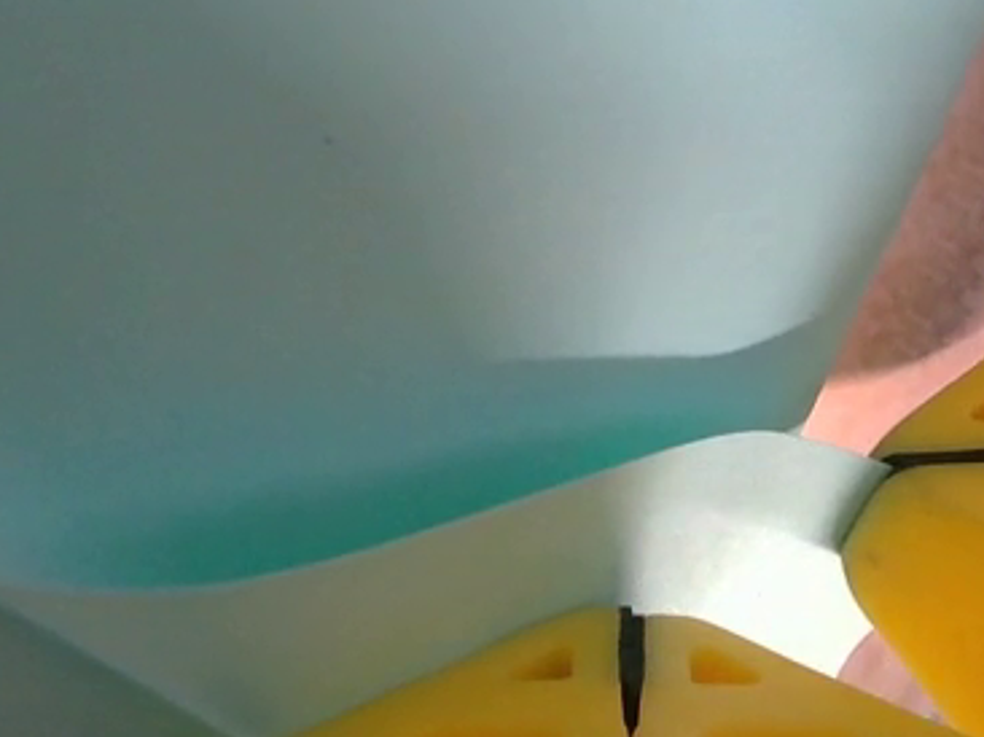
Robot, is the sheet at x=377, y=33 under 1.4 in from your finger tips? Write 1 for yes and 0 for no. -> 0
